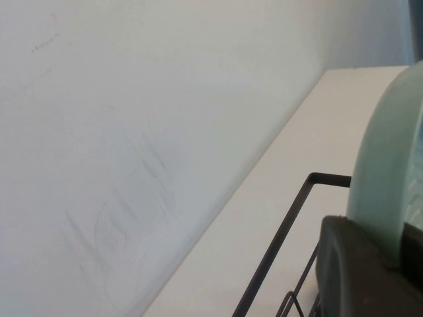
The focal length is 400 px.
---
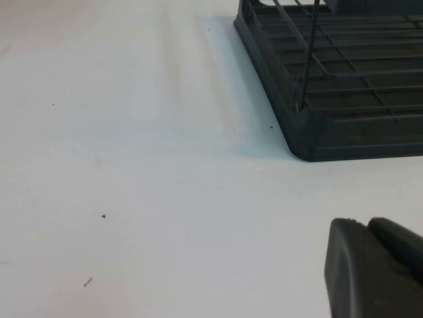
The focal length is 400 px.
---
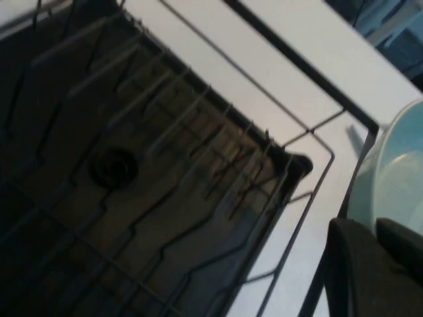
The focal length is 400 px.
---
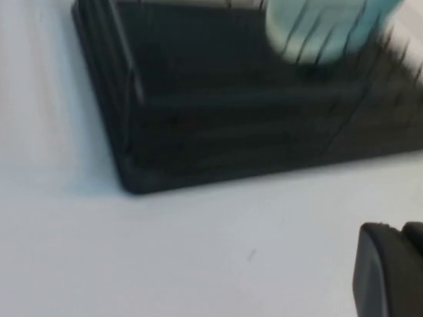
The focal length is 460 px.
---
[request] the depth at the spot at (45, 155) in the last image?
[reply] 17.3 inches
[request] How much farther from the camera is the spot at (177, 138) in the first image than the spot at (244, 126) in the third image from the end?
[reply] 3.5 inches
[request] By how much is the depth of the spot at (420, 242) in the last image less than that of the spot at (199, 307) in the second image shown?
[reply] 5.6 inches
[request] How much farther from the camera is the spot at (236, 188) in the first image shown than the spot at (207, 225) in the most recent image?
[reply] 6.2 inches
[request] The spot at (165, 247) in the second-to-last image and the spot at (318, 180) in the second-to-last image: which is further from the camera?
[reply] the spot at (318, 180) in the second-to-last image
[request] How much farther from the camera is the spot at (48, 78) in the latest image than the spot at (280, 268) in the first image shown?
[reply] 2.8 inches
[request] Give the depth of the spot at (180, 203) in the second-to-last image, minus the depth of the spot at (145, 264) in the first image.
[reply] -4.2 inches
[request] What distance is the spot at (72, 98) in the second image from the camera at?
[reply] 16.4 inches
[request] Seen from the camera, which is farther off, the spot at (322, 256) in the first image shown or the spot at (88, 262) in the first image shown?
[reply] the spot at (88, 262) in the first image shown
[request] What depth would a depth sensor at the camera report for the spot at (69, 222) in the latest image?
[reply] 15.7 inches
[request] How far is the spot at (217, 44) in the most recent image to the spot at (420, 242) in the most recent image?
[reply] 19.9 inches
